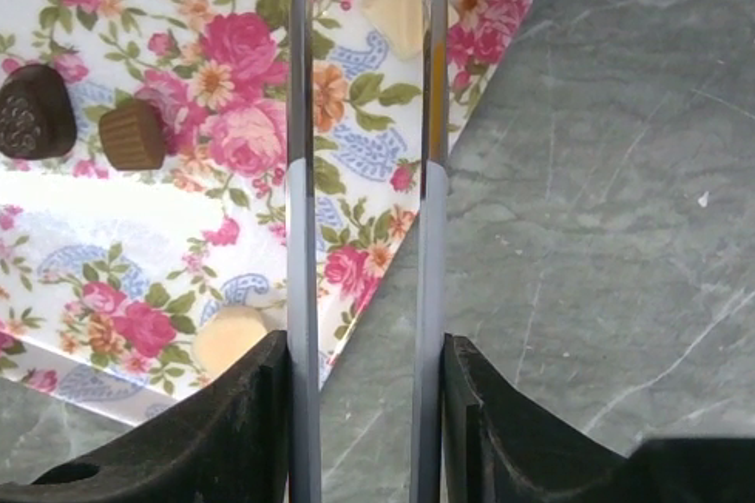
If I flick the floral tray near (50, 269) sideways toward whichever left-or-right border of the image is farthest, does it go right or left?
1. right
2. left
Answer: 1.
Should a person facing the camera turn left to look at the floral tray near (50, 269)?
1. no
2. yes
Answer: 1.
